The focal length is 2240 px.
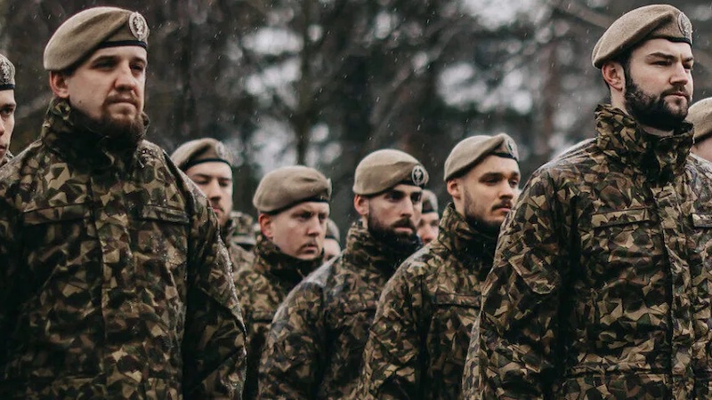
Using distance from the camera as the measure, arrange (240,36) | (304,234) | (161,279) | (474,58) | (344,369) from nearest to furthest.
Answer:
(161,279) < (344,369) < (304,234) < (240,36) < (474,58)

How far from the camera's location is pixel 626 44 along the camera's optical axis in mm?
9368

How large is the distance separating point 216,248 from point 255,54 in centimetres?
1924

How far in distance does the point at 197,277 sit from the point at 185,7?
54.9 feet

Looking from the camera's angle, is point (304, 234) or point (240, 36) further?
point (240, 36)

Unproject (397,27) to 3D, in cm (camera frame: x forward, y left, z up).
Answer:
(2988, -55, 231)

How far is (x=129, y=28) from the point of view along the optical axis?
8.78 m

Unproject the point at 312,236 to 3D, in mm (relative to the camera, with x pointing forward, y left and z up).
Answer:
(15769, 304, -260)

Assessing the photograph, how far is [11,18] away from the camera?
22513 mm

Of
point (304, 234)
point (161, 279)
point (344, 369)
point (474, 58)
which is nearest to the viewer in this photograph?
point (161, 279)

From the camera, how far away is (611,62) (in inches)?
376

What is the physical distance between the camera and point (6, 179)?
852 cm

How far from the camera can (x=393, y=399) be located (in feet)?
38.6

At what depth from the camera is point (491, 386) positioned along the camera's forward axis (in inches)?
361

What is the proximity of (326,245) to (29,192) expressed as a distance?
1097 cm

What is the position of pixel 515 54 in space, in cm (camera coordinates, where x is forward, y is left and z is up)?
(3332, -238, 217)

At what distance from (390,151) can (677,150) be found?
5689mm

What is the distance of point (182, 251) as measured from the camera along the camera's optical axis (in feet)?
28.9

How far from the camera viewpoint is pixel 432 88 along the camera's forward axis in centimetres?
3202

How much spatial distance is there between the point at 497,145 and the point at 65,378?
15.7 ft

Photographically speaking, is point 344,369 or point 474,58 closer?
point 344,369

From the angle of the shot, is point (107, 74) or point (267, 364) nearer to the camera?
point (107, 74)

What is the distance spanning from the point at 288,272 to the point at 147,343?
7.15 meters
